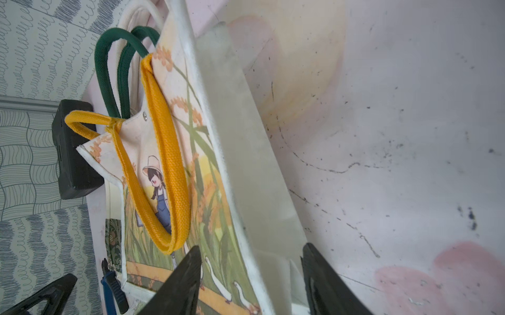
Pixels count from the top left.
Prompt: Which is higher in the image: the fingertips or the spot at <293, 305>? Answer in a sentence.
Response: In the image, the fingertips appear higher than the spot at <293, 305>.

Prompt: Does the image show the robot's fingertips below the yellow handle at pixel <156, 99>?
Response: Yes.

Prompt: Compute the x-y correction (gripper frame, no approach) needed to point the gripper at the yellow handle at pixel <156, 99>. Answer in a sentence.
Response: The gripper should go 8.4 centimetres to the left and 5.9 centimetres up.

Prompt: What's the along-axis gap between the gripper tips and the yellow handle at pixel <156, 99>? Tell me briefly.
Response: 9.7 centimetres or so.

